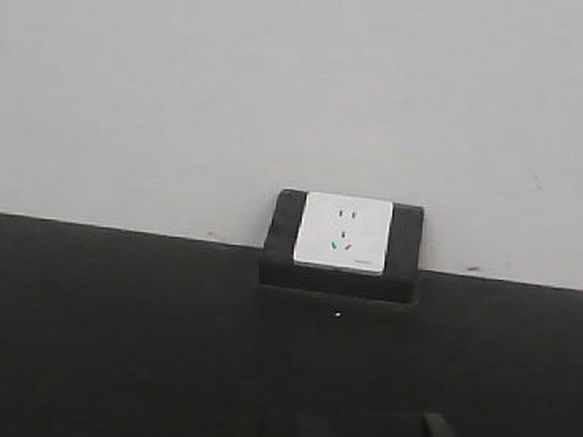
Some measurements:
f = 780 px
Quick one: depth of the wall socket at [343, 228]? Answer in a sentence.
The wall socket at [343, 228] has a depth from the camera of 752 millimeters.
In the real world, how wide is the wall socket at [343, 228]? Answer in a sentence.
The span of the wall socket at [343, 228] from edge to edge is 87 millimeters.
